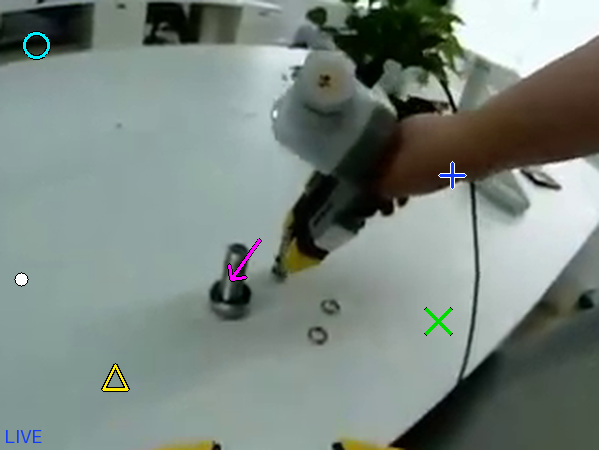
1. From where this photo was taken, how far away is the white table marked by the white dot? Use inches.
about 12.0 inches
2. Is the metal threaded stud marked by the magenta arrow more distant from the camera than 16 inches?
no
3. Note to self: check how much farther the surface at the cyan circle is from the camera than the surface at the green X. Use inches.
about 125.4 inches
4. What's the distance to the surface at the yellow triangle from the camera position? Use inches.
about 10.3 inches
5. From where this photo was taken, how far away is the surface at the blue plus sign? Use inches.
about 10.3 inches
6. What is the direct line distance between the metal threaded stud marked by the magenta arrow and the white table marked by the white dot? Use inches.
about 8.1 inches
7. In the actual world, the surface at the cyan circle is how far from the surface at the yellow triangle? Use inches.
about 195.7 inches
